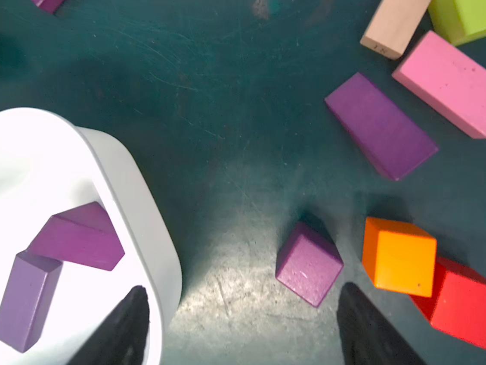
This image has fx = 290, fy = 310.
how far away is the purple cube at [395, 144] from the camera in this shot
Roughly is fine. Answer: approximately 0.17 metres
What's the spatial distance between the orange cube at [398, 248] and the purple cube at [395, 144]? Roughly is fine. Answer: approximately 0.05 metres
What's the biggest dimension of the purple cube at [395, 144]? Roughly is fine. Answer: approximately 0.06 metres
